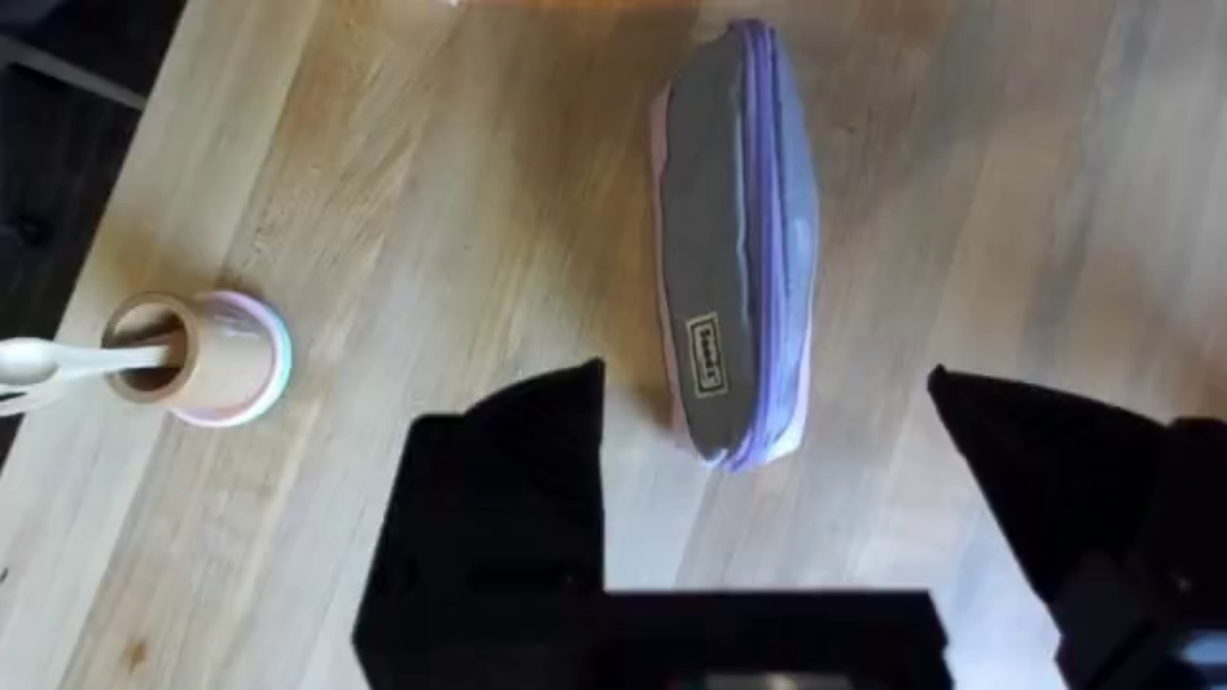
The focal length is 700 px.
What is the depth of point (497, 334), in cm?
41.0
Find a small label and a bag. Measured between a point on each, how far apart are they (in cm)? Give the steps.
Small label: pixel (704, 324), depth ≈ 33.0 cm
Bag: pixel (731, 144), depth ≈ 31.5 cm
Difference in the image plane ≈ 8.1 cm
Depth difference = 33.0 − 31.5 = 1.5 cm
Distance = √(difference in the image plane² + depth difference²) = √(8.1² + 1.5²) = 8.2 cm
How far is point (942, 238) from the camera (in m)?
0.40
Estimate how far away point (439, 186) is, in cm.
42.2
